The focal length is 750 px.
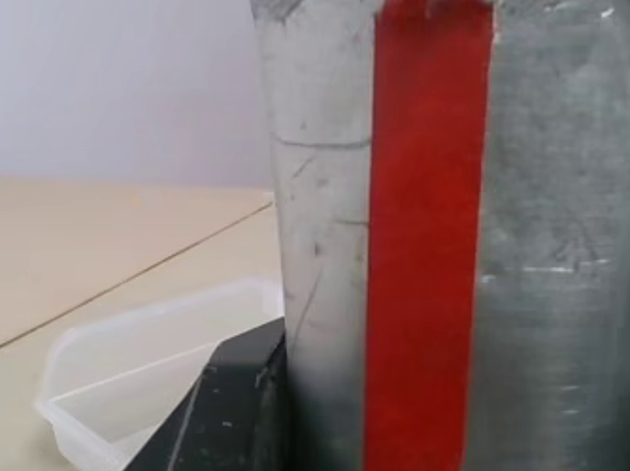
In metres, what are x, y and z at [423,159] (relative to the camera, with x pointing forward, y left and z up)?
(0.063, -0.009, 0.006)

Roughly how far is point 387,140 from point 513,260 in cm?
1.5

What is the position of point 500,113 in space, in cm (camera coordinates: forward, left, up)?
(6.1, -1.5, 1.0)

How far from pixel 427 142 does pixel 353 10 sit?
0.013 m

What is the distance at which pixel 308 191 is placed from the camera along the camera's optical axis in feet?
0.233

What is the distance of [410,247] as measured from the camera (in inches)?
2.52

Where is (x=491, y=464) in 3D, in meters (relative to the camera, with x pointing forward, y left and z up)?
(0.067, -0.016, -0.021)

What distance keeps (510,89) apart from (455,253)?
0.047ft

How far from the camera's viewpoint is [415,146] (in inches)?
2.47

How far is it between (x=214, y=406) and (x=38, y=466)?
0.619ft

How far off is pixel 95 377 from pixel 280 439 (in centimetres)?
19.1

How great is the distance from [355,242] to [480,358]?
15mm

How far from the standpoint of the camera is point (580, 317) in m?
0.065

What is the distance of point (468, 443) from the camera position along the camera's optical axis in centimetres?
6.6

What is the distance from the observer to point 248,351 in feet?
0.275

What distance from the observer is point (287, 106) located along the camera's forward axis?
0.073 metres

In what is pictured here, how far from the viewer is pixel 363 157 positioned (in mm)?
66

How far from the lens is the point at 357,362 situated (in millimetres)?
71
